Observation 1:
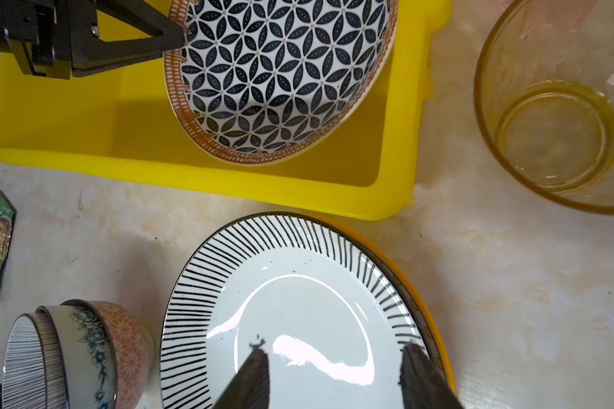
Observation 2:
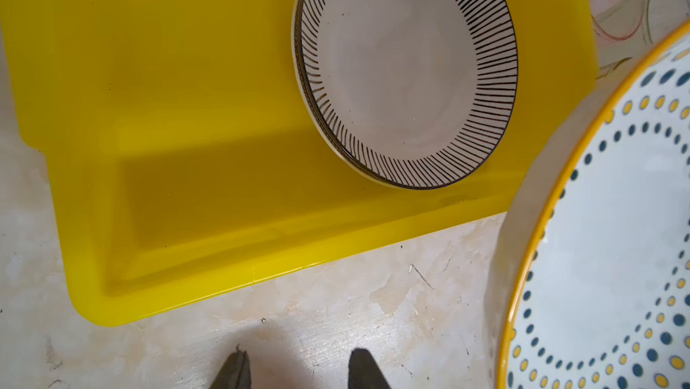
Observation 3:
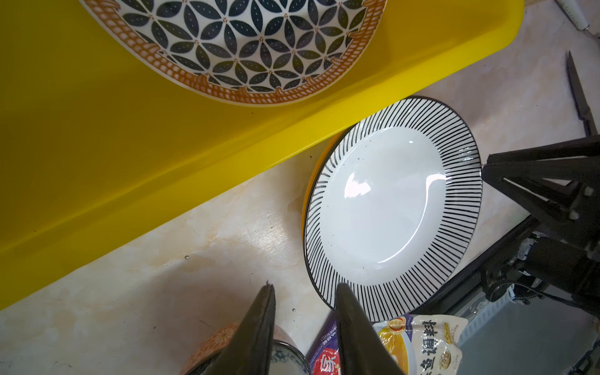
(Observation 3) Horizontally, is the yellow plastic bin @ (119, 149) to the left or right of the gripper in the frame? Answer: Left.
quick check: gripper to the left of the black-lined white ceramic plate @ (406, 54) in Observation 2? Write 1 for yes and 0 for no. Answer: 1
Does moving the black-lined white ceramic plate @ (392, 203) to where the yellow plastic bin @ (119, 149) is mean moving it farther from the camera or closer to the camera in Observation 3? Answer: Closer.
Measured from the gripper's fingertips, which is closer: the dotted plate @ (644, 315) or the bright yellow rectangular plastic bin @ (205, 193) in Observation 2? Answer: The bright yellow rectangular plastic bin.
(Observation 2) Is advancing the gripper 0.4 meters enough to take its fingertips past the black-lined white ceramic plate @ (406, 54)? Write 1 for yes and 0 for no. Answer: 1
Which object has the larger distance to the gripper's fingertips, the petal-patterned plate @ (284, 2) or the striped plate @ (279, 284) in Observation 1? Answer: The petal-patterned plate.
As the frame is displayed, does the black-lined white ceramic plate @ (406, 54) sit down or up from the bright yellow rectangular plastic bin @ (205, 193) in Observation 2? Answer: Up.
